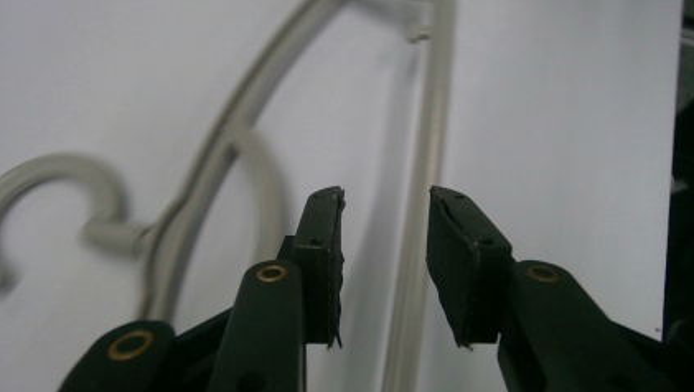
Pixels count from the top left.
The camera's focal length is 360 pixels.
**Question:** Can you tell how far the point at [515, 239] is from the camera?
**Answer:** 14.9 cm.

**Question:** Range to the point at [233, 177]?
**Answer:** 16.3 cm.

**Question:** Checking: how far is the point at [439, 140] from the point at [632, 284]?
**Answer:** 9.6 cm.

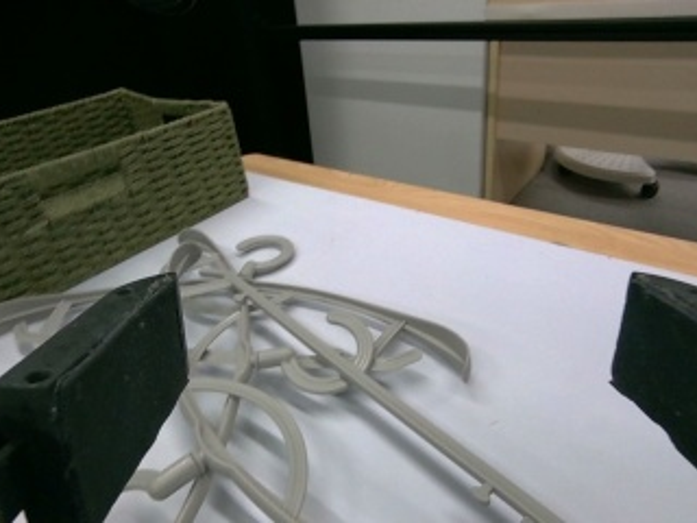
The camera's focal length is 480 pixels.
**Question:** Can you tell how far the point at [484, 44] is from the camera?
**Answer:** 140.0 cm.

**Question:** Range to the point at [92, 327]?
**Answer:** 7.3 cm.

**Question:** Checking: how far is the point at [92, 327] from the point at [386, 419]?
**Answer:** 25.3 cm.

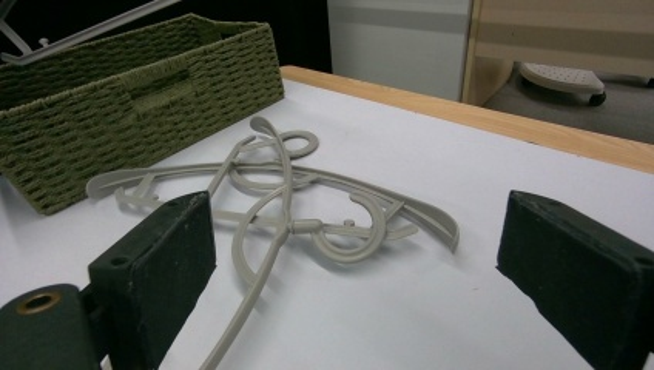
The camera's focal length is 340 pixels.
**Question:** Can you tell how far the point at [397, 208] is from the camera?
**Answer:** 31.3 cm.

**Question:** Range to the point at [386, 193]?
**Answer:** 33.4 cm.

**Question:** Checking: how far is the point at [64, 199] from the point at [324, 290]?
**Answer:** 34.2 cm.

